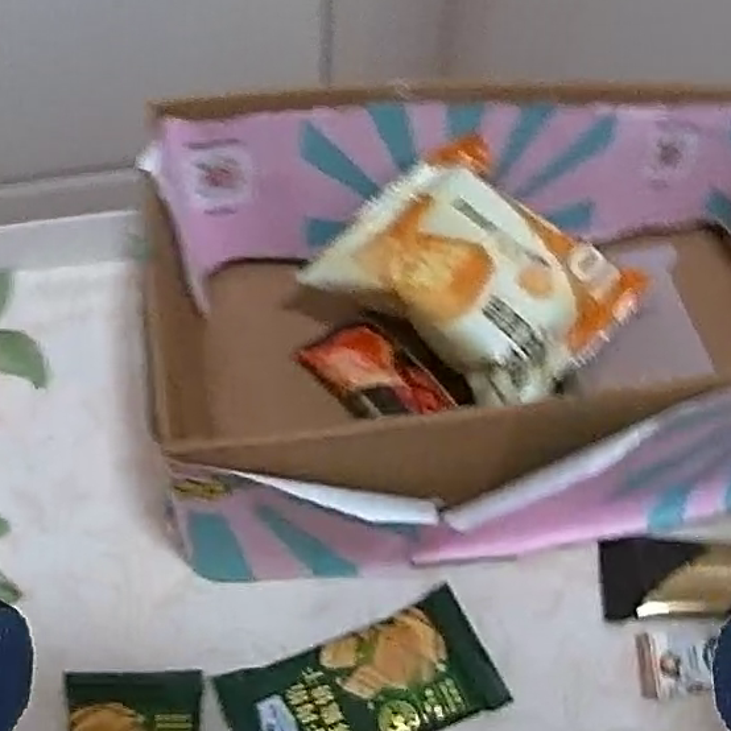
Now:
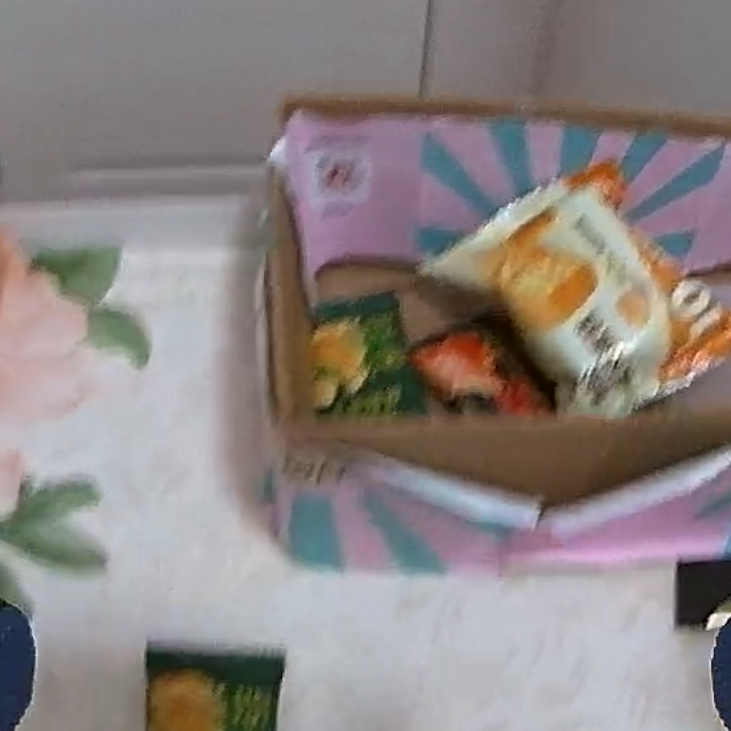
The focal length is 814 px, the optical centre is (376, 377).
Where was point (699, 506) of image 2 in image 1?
[614, 486]
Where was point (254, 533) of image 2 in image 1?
[161, 551]
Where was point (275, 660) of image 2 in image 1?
[192, 681]
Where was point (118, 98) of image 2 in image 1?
[21, 111]
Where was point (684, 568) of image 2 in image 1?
[605, 548]
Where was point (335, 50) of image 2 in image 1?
[235, 44]
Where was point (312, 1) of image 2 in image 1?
out of view
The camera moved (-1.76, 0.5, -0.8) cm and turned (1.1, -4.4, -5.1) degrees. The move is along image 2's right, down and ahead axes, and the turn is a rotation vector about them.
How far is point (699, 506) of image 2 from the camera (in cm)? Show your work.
Same point in image 1: (614, 486)
Lens distortion: too large to triangulate
Depth ≈ 29.2 cm
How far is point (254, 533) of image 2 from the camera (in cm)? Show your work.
Same point in image 1: (161, 551)
Lens distortion: too large to triangulate
Depth ≈ 32.3 cm
